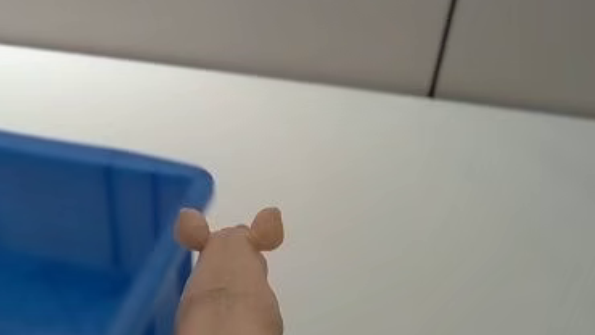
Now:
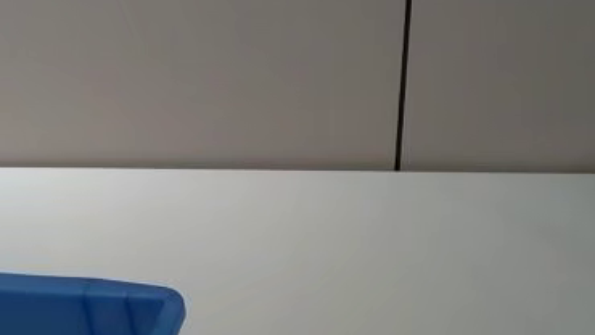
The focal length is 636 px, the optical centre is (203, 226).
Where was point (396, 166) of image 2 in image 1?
[430, 92]
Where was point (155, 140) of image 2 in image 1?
[183, 35]
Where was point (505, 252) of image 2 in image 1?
[535, 189]
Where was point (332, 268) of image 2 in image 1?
[356, 183]
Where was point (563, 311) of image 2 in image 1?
[589, 253]
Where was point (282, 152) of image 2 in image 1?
[314, 64]
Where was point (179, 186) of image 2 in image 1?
[203, 85]
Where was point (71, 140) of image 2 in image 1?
[95, 24]
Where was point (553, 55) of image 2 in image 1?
out of view
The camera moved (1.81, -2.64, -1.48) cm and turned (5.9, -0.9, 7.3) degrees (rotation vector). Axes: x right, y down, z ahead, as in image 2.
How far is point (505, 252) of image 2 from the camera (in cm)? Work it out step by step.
Same point in image 1: (535, 189)
Lens distortion: small
With the camera's turn undone = (535, 189) rotated by (-5.9, 0.9, -7.3) degrees = (543, 212)
Parallax in y = 212 - 252 = -40 px
Pixels from centre = 212 - 226 = -14 px
Depth = (focal length * move down - pixels from centre * move ahead) / parallax = (636 * (-2.64) - (-14) * (-1.48)) / (-40) = (-1679.04 - 20.72) / (-40) = -1699.76 / (-40) = 42.5 cm
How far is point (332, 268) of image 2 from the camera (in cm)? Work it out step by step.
Same point in image 1: (356, 183)
Lens distortion: small
With the camera's turn undone = (356, 183) rotated by (-5.9, 0.9, -7.3) degrees = (364, 229)
Parallax in y = 229 - 268 = -39 px
Pixels from centre = 229 - 226 = 3 px
Depth = (focal length * move down - pixels from centre * move ahead) / parallax = (636 * (-2.64) - 3 * (-1.48)) / (-39) = (-1679.04 - (-4.44)) / (-39) = -1674.6 / (-39) = 42.9 cm
